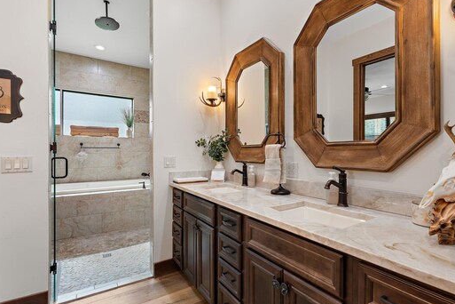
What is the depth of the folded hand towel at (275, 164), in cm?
180.9
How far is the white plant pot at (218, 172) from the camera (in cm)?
253.3
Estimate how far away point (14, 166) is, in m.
1.787
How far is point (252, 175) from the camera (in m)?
2.178
